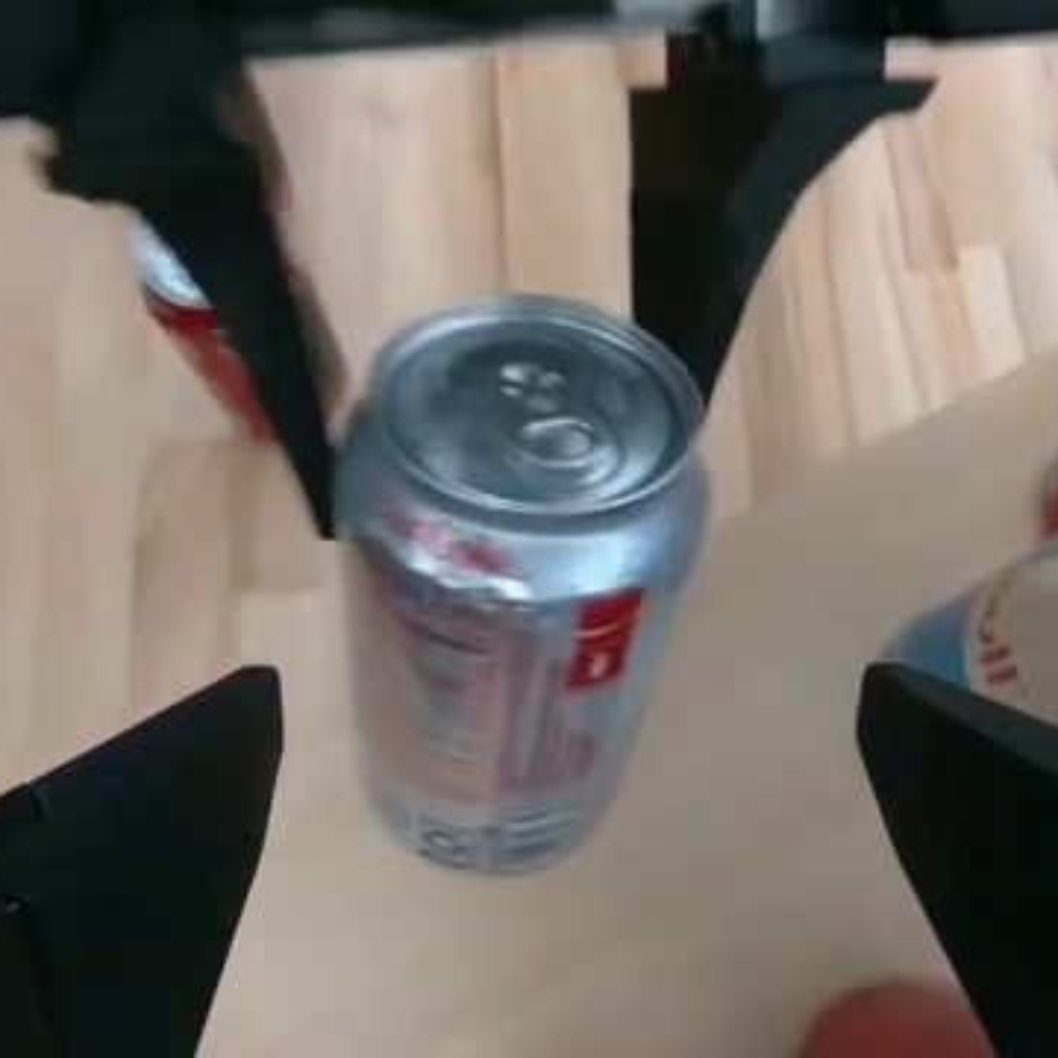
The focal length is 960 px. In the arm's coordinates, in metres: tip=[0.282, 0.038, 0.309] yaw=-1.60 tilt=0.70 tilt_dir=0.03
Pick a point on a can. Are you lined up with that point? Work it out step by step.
Can: at (509, 589)
Where the gripper would land, going straight down: (567, 760)
Offset right in the picture ≈ -0.009 m
Offset up in the picture ≈ 0.021 m
Picture right, in the arm's axes = (cos(yaw), sin(yaw)) = (cos(-1.60), sin(-1.60)) = (-0.029, -1.000)
Picture up, in the arm's axes = (-sin(yaw), cos(yaw)) = (1.000, -0.029)
Move = offset right × picture right + offset up × picture up = -0.009 × (-0.029, -1.000) + 0.021 × (1.000, -0.029) = (0.021, 0.008) m
Target = tip + move = (0.282, 0.038) + (0.021, 0.008) = (0.303, 0.046) m
Length of the move = √(0.021² + 0.008²) = 0.022 m
Lined up (within 0.02 m)? 0.022 ≥ 0.02, so no
